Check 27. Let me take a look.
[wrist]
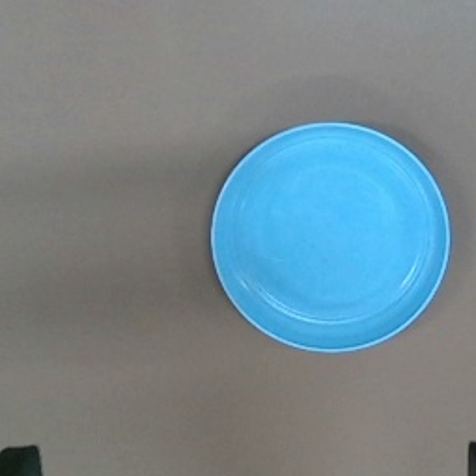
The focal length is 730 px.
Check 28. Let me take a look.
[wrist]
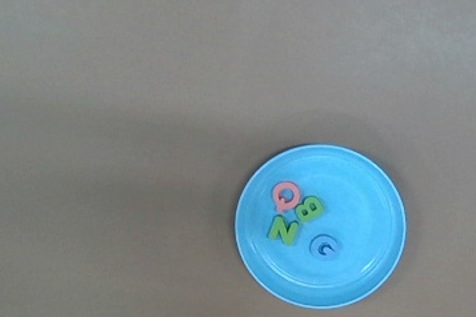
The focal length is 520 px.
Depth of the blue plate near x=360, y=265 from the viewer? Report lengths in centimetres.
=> 62.2 cm
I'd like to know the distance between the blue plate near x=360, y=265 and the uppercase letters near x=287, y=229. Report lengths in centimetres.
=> 9.9 cm
